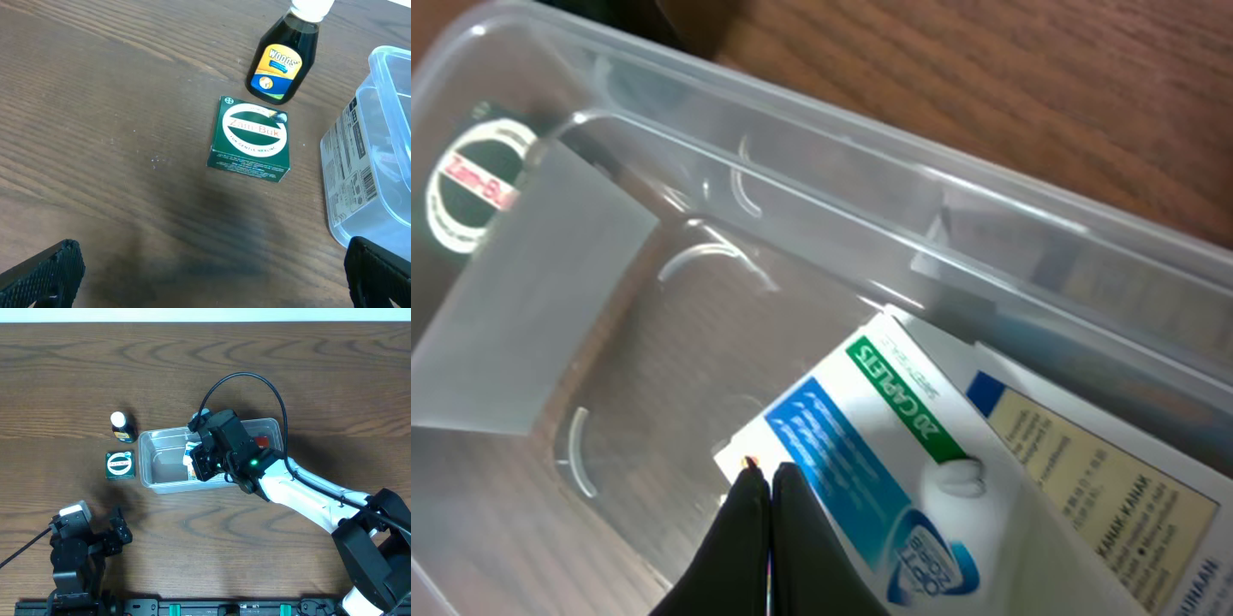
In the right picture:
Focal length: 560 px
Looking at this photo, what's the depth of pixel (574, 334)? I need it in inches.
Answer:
8.0 in
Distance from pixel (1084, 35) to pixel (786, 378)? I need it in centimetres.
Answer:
14.6 cm
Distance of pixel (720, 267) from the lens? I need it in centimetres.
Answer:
19.6 cm
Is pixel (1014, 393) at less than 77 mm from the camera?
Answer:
no
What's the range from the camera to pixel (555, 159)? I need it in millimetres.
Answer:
193 mm
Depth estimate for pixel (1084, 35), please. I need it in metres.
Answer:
0.185 m
